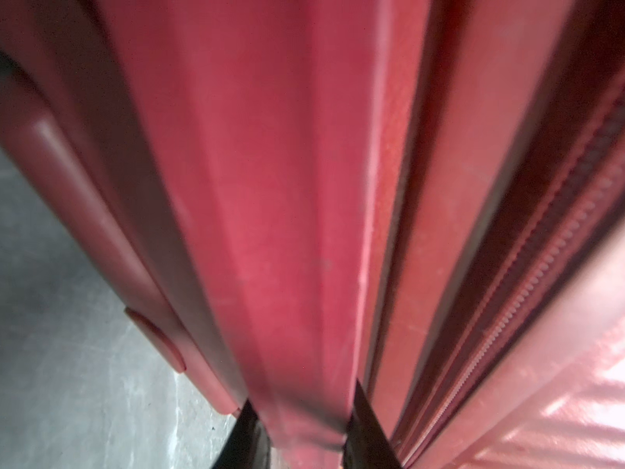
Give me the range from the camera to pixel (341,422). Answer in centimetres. In camera coordinates, pixel (341,422) has a depth of 7.2 cm.
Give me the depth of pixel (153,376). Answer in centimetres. Measured from the camera, pixel (153,376) is 12.8 cm away.
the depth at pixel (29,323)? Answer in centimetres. The range from the camera to pixel (29,323) is 7.7 cm.
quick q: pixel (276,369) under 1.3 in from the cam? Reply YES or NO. NO
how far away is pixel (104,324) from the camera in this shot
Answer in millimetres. In this image, the depth of pixel (104,324) is roughly 101 mm.
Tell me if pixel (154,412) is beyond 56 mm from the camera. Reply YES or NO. YES
